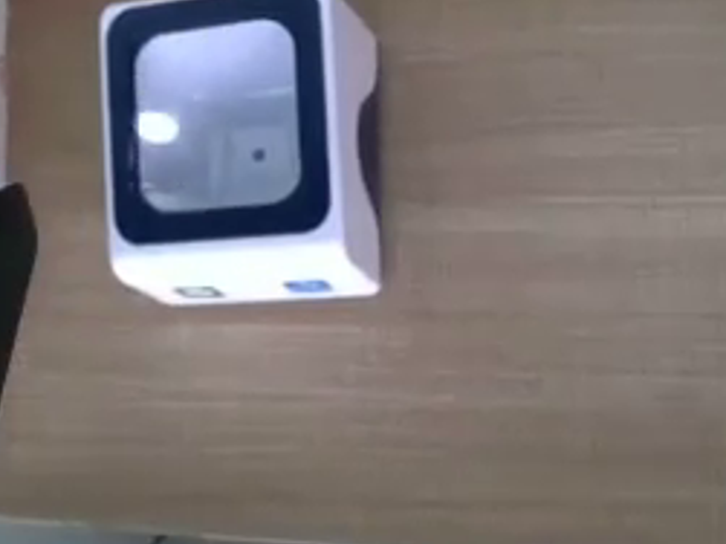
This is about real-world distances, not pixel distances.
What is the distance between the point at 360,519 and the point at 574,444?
88 millimetres

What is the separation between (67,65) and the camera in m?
0.440

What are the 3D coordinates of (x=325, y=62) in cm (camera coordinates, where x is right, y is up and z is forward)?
(-1.4, 7.7, 34.4)

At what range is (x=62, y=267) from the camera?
42.1 cm

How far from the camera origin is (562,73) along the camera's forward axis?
1.260 feet

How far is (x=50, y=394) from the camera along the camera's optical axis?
16.21 inches

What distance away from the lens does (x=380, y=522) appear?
1.212ft

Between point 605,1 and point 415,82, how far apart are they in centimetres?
8.4

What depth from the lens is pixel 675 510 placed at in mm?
349

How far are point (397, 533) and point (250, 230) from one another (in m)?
0.132

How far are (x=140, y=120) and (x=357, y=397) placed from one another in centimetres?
13.8

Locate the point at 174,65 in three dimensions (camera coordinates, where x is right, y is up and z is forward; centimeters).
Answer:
(-7.2, 7.9, 35.2)

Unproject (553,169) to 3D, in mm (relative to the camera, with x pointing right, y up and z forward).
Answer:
(75, 41, 379)

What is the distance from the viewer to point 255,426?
15.26 inches

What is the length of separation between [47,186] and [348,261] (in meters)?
0.167

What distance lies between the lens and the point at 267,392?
15.32 inches

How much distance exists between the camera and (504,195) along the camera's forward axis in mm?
381

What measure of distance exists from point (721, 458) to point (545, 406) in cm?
6.5
